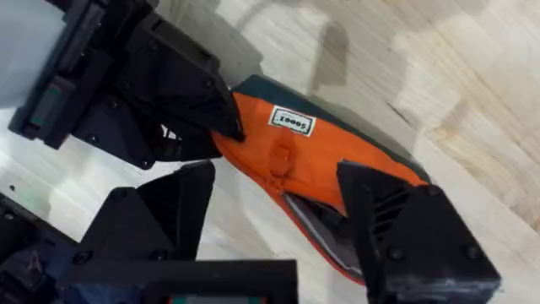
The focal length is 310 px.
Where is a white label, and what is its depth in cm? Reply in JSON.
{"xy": [288, 118], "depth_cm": 25.2}
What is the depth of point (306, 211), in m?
0.223
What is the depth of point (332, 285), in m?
0.371
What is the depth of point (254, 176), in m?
0.220
